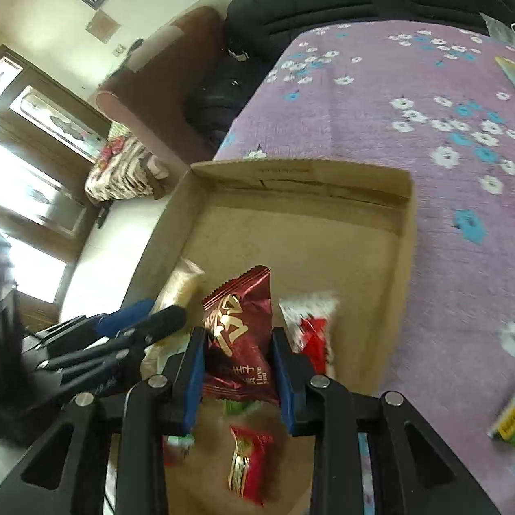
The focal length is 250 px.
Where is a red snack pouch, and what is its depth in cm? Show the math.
Location: (238, 308)
Endpoints: (210, 338), (270, 334)
Size in the image = sqrt((270 - 210)^2 + (338 - 334)^2) = 60 px
True size ≈ 2.5 cm
Distance from the camera = focal length * true size / size in the image = 250 * 2.5 / 60 = 10.4 cm
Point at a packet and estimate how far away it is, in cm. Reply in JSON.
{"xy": [308, 316], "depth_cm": 14.2}
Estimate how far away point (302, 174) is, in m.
0.180
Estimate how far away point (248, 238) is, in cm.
21.3
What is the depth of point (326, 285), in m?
0.165
